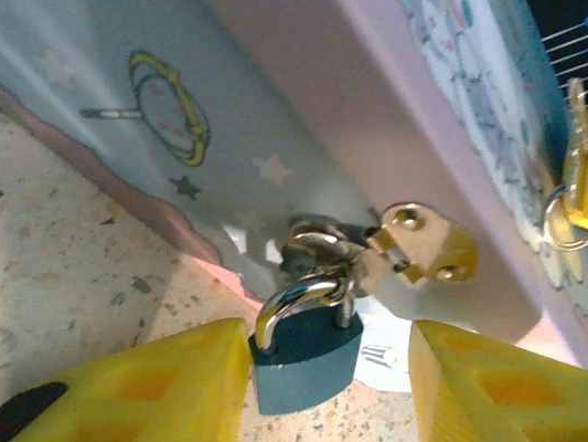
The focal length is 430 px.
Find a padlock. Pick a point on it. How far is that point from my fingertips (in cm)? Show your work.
Where the fingertips would meet: at (328, 342), depth ≈ 9.3 cm
Padlock: at (305, 350), depth ≈ 8.2 cm
Forward = object depth - fingertip depth = 8.2 - 9.3 = -1.1 cm
Right of the fingertips ≈ -0.5 cm
Down from the fingertips ≈ -0.2 cm
Total distance = √(forward² + right² + down²) = √((-1.1)² + (-0.5)² + (-0.2)²) = 1.2 cm
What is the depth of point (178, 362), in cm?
7.0
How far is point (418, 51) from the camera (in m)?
0.06
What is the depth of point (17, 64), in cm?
7.1
